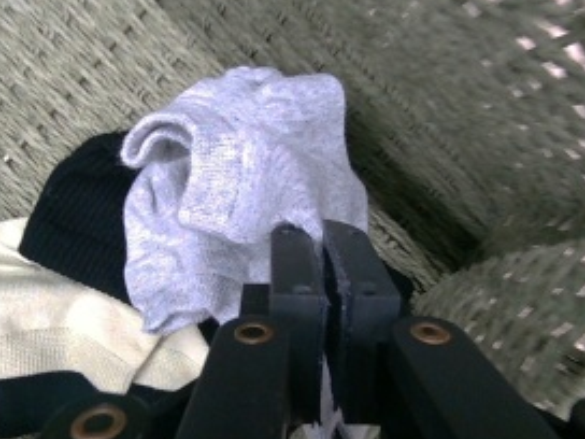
Under 30cm from the camera, the point at (121,220)? (yes/no)
Answer:
yes
Give the depth of the point at (205,31) relative to the camera. Give it in centimeters.
Answer:
21.6cm
At what distance from the camera does the point at (431,78) appear (centimeters)?
Answer:
18.0cm
